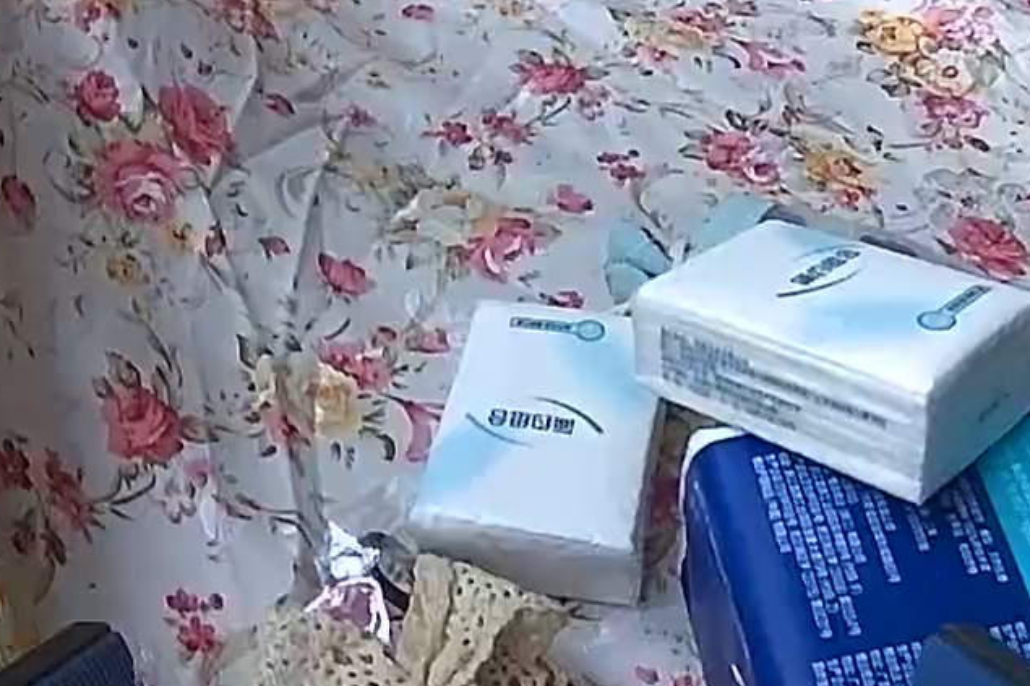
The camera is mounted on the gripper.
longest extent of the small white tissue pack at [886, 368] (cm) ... 8
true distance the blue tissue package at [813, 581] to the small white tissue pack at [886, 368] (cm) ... 4
